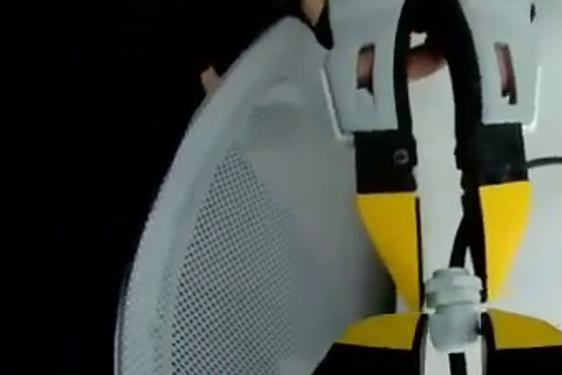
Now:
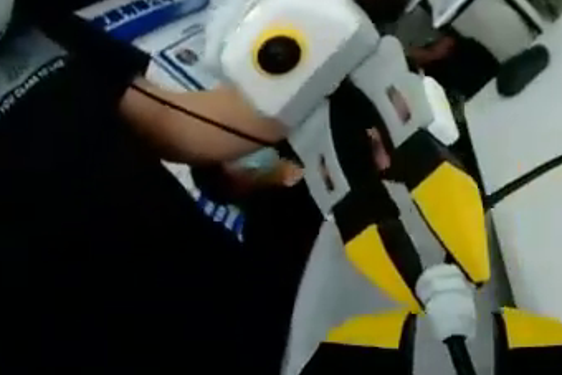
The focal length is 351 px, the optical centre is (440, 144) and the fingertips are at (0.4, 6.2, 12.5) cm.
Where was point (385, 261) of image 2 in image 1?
[411, 244]
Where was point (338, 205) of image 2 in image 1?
[370, 133]
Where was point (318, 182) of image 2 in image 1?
[348, 74]
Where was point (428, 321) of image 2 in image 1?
[447, 333]
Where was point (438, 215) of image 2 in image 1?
[495, 226]
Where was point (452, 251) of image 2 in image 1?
[487, 266]
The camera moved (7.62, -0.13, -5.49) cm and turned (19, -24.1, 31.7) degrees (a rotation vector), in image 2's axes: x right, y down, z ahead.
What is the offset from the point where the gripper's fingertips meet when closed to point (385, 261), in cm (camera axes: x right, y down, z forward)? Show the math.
In image 1: (411, 244)
Lens distortion: small
Without the rotation = (411, 244) rotated by (-19, 24.1, -31.7) degrees = (680, 355)
Shift in x = 680 − 385 = 295 px
Pixels from centre = 680 − 440 = 240 px
Depth = (focal length × move right − pixels from centre × move ahead) / shift = (351 × 7.62 − 240 × (-5.49)) / 295 = (2674.62 − (-1317.6)) / 295 = 3992.22 / 295 = 13.5 cm
Right of the camera ≈ -2.2 cm
Down from the camera ≈ 4.8 cm
Offset = (right, down, depth) − fingertips = (-2.2, 4.8, 13.5) − (0.4, 6.2, 12.5) = (-2.6, -1.4, 1.0) cm
Would the fingertips close on that exact spot? maybe
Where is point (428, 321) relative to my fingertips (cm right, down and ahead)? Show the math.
In image 1: (447, 333)
Lens distortion: significant, but it mostly cancels in the depth
Without the rotation = (447, 333) rotated by (-19, 24.1, -31.7) degrees = (835, 480)
Shift in x = 835 − 428 = 407 px
Pixels from centre = 835 − 440 = 395 px
Depth = (focal length × move right − pixels from centre × move ahead) / shift = (351 × 7.62 − 395 × (-5.49)) / 407 = (2674.62 − (-2168.55)) / 407 = 4843.17 / 407 = 11.9 cm
Right of the camera ≈ -0.5 cm
Down from the camera ≈ 6.6 cm
Offset = (right, down, depth) − fingertips = (-0.5, 6.6, 11.9) − (0.4, 6.2, 12.5) = (-0.9, 0.4, -0.6) cm
Would the fingertips close on that exact spot? yes
